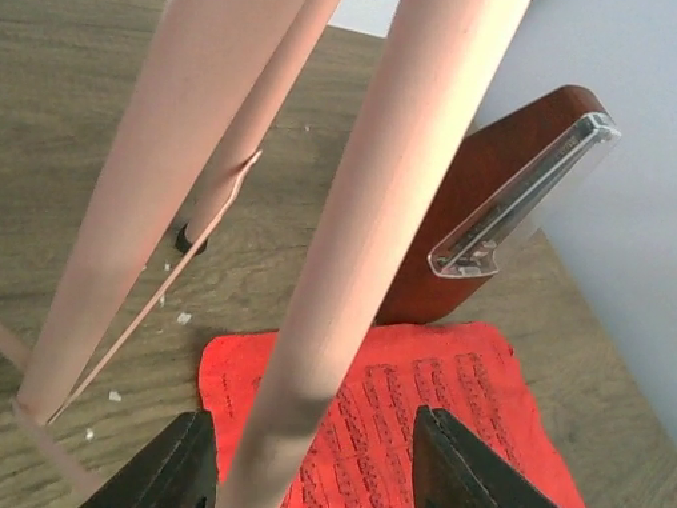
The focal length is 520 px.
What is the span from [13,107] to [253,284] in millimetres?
195

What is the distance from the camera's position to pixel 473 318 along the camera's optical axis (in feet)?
1.580

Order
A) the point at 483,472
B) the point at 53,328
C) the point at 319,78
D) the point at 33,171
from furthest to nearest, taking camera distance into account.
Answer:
the point at 319,78 → the point at 33,171 → the point at 53,328 → the point at 483,472

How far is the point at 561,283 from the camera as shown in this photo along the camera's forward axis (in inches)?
23.92

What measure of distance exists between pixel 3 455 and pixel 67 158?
0.185 meters

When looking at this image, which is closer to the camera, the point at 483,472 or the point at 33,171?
the point at 483,472

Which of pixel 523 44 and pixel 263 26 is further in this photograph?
pixel 523 44

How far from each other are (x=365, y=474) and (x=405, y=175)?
1.012 feet

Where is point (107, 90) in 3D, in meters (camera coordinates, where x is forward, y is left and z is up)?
(0.377, 0.172, 0.122)

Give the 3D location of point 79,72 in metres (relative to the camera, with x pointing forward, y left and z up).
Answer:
(0.370, 0.190, 0.133)

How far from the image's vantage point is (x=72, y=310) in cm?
14.5

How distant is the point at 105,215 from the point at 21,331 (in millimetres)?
189

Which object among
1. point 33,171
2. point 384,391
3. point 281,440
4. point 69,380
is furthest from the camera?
point 384,391

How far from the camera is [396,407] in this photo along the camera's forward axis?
1.232 ft

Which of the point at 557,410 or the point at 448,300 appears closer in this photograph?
the point at 448,300

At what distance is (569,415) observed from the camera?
0.487 metres

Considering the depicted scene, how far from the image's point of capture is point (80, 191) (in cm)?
32.3

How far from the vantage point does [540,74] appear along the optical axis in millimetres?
694

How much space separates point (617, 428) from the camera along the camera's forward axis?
0.519 meters

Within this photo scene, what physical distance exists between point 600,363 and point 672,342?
0.343 feet

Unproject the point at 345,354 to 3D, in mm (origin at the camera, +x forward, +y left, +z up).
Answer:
(80, -1, -15)

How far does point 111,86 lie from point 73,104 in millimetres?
38

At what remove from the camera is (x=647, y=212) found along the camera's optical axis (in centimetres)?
61.0
